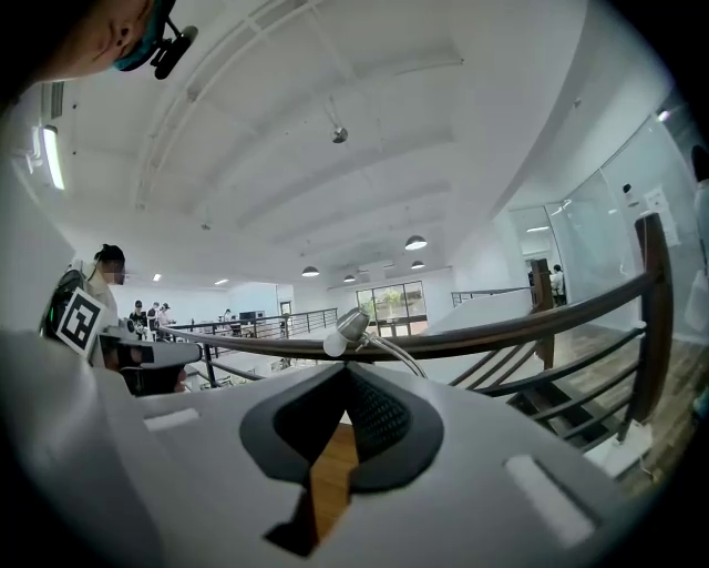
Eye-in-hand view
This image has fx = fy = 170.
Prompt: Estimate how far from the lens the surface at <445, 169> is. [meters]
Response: Looks like 2.762 m.

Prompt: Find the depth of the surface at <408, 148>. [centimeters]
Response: The depth is 240.2 cm.

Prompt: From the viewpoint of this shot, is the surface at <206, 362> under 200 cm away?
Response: yes

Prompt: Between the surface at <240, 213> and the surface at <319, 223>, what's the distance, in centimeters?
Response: It comes to 202.3 cm.

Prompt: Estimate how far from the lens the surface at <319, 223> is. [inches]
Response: 173.1 in from the camera.

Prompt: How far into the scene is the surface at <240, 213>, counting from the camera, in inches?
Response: Its depth is about 132.9 in.

